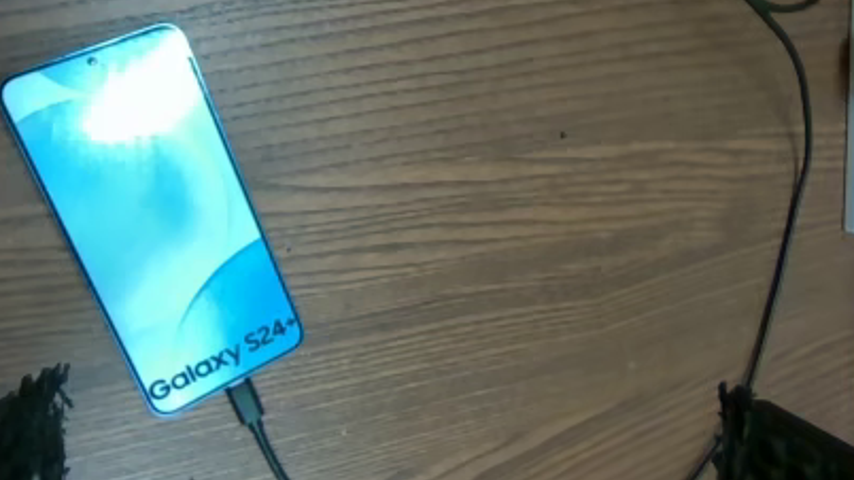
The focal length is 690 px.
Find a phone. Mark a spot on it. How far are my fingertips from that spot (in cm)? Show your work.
Where the fingertips would meet: pixel (392, 428), depth ≈ 9.5 cm
Phone: pixel (111, 117), depth ≈ 27.9 cm
Ahead = object depth − fingertip depth = 27.9 − 9.5 = 18.4 cm
Right of the fingertips ≈ -11.6 cm
Down from the fingertips ≈ -6.1 cm
Straight-line distance = √(ahead² + right² + down²) = √(18.4² + (-11.6)² + (-6.1)²) = 22.6 cm
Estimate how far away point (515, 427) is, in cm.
40.2
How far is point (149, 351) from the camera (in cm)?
29.7
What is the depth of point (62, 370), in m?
0.29
